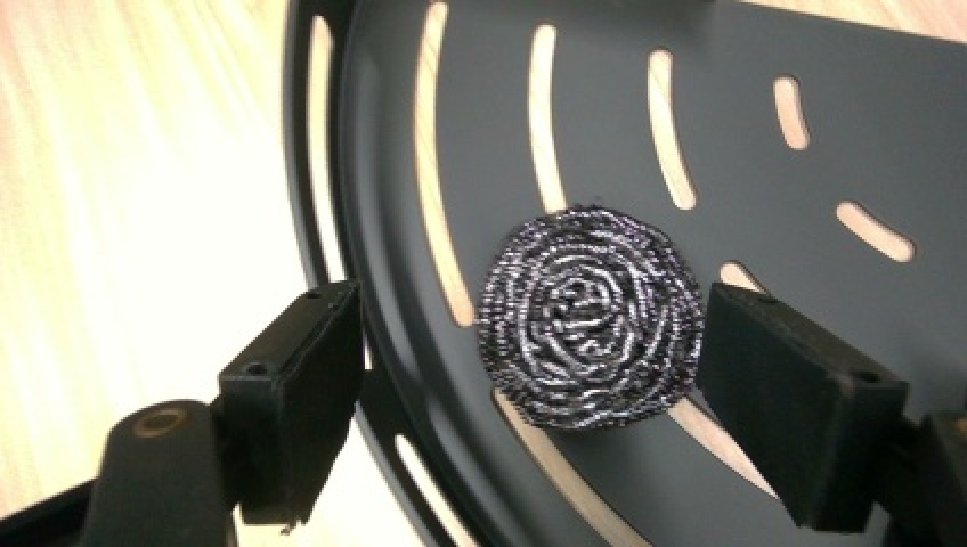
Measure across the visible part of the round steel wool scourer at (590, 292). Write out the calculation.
Physical size ~ 5.7 cm
Endpoints: (590, 206), (590, 429)
Size in the image = 429 - 206 = 223 px
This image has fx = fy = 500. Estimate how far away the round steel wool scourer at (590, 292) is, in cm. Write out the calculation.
Depth = focal length * physical size / size in the image = 500 * 5.7 / 223 = 12.8 cm
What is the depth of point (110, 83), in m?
0.192
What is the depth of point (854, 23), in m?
0.162
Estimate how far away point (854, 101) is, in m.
0.158
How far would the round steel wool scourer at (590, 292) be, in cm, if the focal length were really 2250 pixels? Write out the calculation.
Depth = focal length * physical size / size in the image = 2250 * 5.7 / 223 = 57.5 cm
